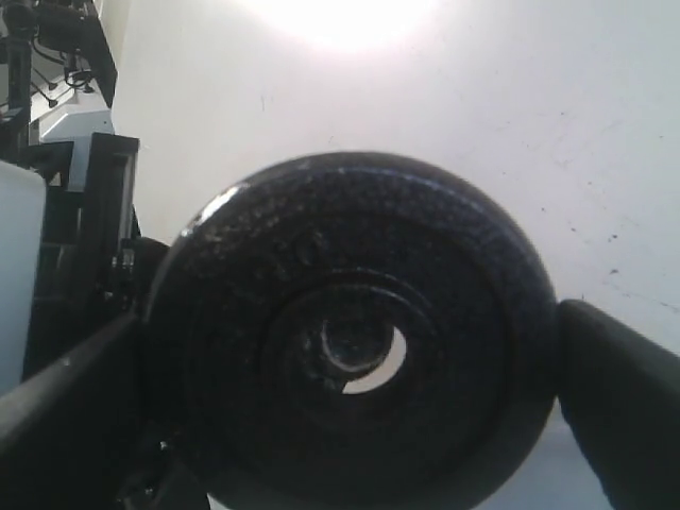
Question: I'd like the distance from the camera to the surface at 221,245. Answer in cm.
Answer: 9 cm

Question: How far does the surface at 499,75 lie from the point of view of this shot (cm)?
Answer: 21 cm

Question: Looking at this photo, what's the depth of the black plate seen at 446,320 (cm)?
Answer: 10 cm

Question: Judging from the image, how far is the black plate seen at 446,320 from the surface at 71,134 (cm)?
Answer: 167 cm

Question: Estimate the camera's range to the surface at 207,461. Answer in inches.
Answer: 4 in

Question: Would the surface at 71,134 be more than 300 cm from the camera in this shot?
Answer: No

